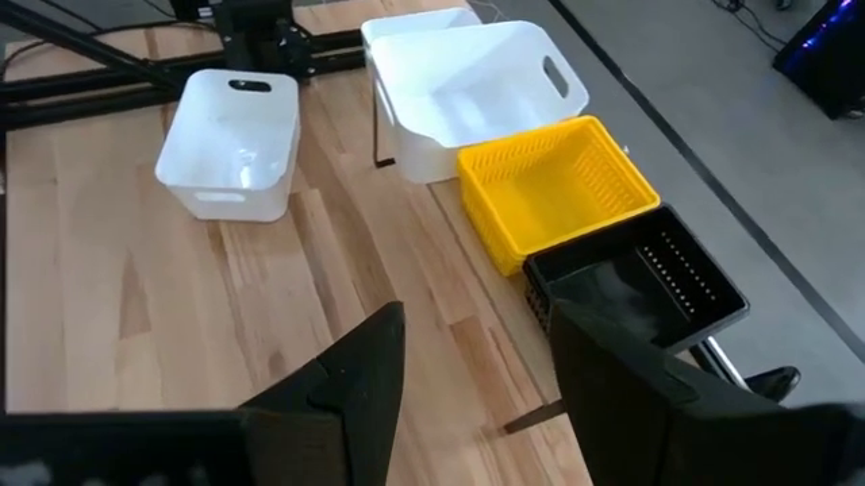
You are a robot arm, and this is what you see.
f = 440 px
Query: Suppose a camera move to centre the black basket @ (638, 270) is too small. Which side of centre will the black basket @ (638, 270) still be on, left or right?
Result: Right
Query: Which side should I shove the black basket @ (638, 270) from, left or right, so it slides out of the frame across the closer side edge?
Result: Left
